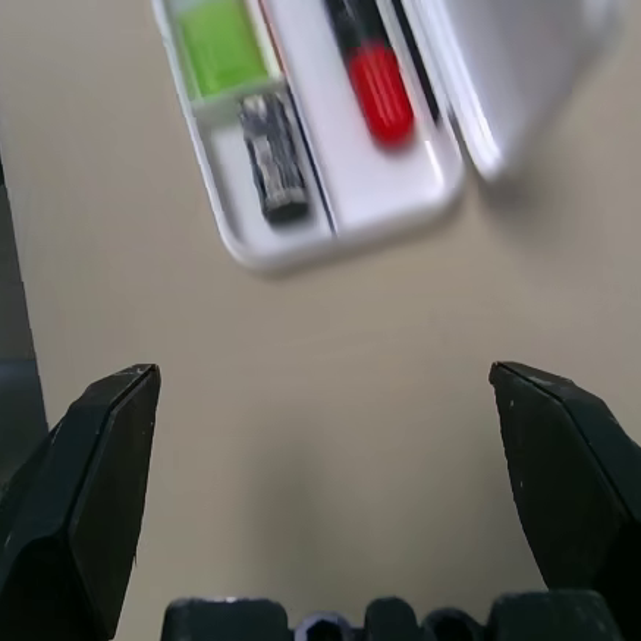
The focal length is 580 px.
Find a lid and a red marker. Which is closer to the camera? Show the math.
Lid: pixel (506, 59), depth ~ 15.5 cm
Red marker: pixel (364, 43), depth ~ 19.7 cm
Depths: 15.5 < 19.7
Answer: lid
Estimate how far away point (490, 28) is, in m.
0.161
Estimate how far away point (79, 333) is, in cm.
20.6
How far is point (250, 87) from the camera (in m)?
0.203
